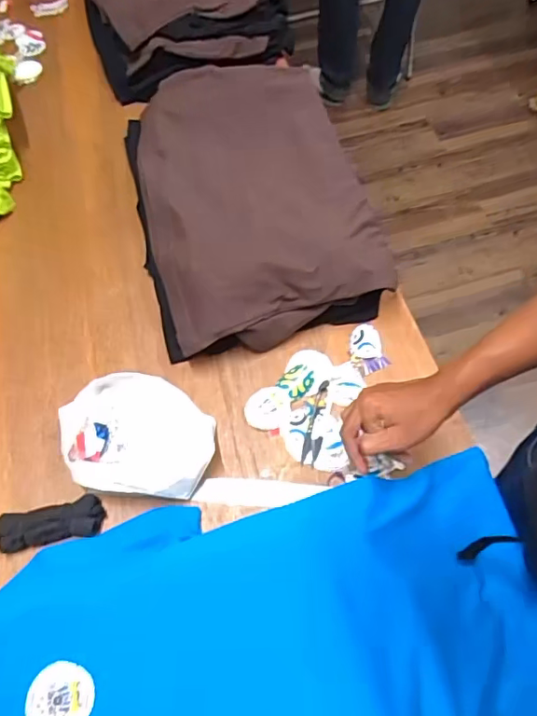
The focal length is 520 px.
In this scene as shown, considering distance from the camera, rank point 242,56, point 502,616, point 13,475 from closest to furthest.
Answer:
point 502,616
point 13,475
point 242,56

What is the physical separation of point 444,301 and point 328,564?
1.30 metres

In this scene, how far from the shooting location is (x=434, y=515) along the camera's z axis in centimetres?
63.0

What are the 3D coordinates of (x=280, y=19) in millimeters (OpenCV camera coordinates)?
(24, -689, 1057)

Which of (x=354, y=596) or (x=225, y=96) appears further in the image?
(x=225, y=96)

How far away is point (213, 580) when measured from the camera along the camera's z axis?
1.907ft

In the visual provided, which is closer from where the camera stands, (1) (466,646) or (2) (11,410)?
(1) (466,646)

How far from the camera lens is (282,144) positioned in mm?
898

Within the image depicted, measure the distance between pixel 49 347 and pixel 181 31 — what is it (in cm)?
65.7

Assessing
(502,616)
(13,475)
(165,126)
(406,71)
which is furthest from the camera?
(406,71)

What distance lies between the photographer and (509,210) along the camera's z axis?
73.91 inches

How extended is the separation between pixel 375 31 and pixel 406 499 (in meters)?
2.28

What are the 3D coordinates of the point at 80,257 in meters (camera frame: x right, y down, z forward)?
(-0.309, -0.165, 0.856)

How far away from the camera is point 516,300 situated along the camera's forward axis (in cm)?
171.1

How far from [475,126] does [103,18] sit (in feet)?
5.23

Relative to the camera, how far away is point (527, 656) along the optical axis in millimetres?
579

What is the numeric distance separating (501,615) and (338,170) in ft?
2.31

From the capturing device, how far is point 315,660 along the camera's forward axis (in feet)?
1.87

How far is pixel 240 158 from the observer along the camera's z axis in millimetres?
858

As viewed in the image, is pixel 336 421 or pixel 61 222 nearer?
pixel 336 421

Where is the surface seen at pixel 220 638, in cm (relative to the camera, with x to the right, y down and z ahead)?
(-5.2, 30.6, 56.8)

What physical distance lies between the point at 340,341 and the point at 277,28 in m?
0.71

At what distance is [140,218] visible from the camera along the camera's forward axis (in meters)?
0.87
